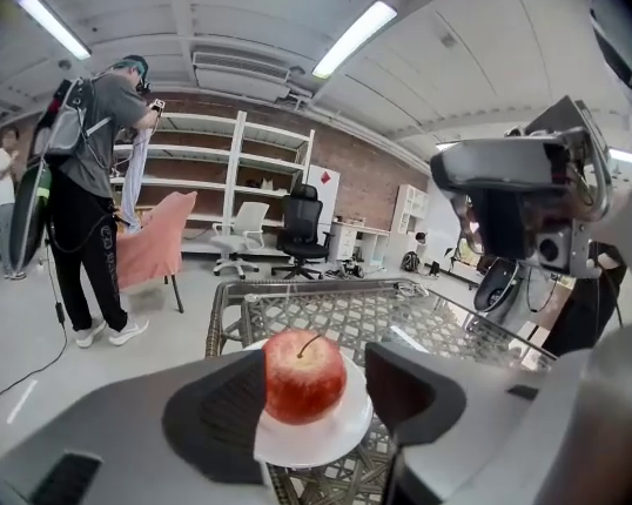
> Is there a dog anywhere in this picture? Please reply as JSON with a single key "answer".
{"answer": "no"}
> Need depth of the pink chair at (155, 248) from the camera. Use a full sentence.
The distance from the camera to the pink chair at (155, 248) comes out to 0.80 m.
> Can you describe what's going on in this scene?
A gripper is positioned around a red apple on a plate, which rests on a glass-topped table with a woven pattern. Behind it is a large room with shelves, office chairs and a brick wall, and a person wearing a backpack stands on the left. Another piece of robotic-looking equipment is visible on the right.
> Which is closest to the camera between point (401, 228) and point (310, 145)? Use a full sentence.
For point (401, 228) versus point (310, 145), closer to the camera is point (310, 145).
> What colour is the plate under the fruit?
White
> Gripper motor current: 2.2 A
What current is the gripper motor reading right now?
The gripper motor current is reading 2.2 A.
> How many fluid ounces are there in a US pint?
16 fluid ounces
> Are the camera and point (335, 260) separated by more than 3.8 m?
nope
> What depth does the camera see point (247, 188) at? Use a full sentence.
The estimated depth of point (247, 188) from the camera is 1.93 m.
